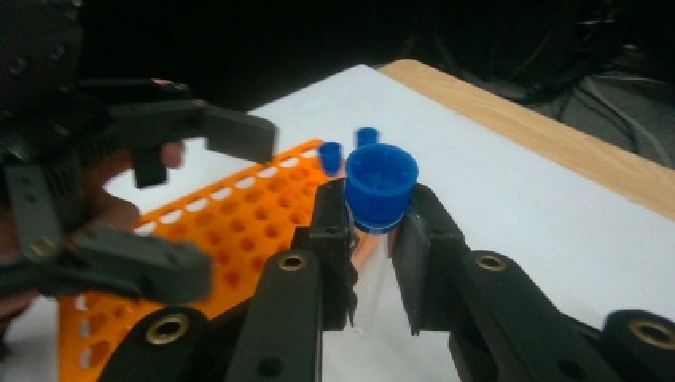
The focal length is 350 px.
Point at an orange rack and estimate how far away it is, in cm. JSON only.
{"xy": [238, 218], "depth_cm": 28.1}
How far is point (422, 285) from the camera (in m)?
0.073
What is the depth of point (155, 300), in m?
0.113
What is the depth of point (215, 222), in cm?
28.1
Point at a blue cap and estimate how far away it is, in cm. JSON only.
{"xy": [382, 171], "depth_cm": 7.4}
